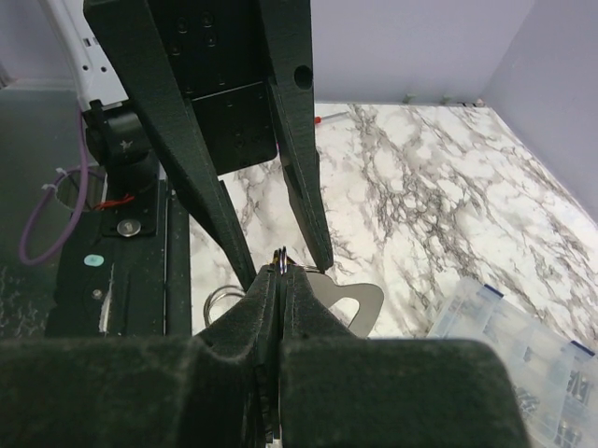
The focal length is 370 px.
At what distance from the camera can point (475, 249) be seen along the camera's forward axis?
1.869 feet

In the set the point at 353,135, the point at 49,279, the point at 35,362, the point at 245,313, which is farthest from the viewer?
the point at 353,135

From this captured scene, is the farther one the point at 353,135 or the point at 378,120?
the point at 378,120

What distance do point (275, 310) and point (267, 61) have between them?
104 mm

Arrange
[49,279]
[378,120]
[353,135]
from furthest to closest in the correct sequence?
[378,120] > [353,135] > [49,279]

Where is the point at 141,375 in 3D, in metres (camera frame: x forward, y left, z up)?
(0.031, 0.014, -0.013)

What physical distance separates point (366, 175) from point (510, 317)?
313 mm

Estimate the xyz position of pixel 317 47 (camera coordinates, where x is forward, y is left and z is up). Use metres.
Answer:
(0.738, -0.031, 0.364)

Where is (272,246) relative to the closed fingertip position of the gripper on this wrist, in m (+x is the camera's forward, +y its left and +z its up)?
(0.367, 0.036, -0.009)

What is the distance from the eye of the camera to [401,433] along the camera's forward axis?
28 millimetres

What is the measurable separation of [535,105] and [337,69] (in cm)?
42.9

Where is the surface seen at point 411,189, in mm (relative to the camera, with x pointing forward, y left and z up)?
(638, -191, 66)

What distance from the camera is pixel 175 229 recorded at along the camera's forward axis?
0.515 metres

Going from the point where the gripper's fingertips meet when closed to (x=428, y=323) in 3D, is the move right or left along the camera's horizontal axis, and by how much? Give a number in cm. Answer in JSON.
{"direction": "right", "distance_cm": 17.1}

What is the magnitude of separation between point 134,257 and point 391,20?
25.64 inches

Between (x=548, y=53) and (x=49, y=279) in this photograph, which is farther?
(x=548, y=53)

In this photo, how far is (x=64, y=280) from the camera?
1.434 ft

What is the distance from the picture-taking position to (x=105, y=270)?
0.454 meters

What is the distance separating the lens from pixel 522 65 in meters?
0.794

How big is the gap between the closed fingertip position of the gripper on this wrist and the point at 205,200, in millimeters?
44

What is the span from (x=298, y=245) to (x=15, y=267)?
35.4 cm

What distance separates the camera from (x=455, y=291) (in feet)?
1.543

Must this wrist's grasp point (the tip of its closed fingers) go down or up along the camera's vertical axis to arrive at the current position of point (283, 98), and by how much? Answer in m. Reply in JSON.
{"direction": "up", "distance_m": 0.071}

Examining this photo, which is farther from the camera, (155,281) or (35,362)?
(155,281)

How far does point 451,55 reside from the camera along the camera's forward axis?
31.99 inches

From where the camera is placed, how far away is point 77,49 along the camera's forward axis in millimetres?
391

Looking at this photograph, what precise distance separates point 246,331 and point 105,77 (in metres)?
0.439
